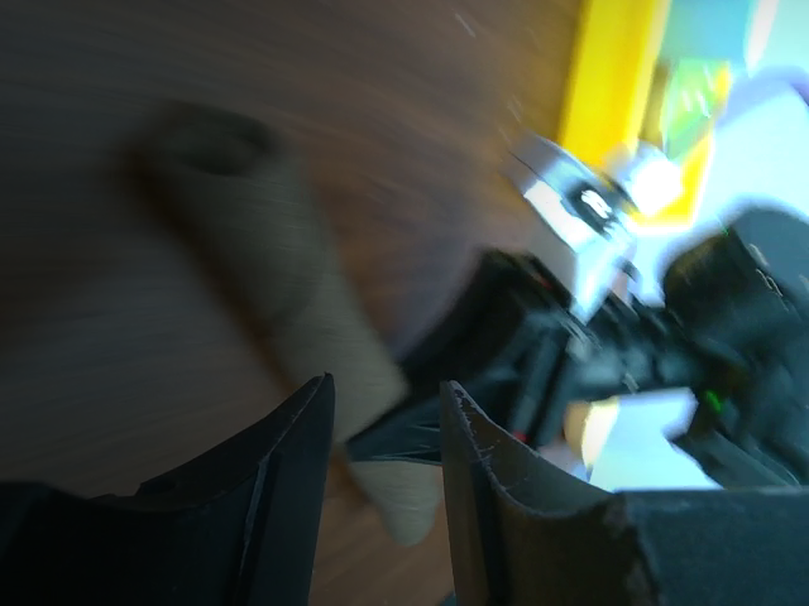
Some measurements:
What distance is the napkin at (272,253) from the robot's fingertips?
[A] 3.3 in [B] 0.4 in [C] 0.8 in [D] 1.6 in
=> A
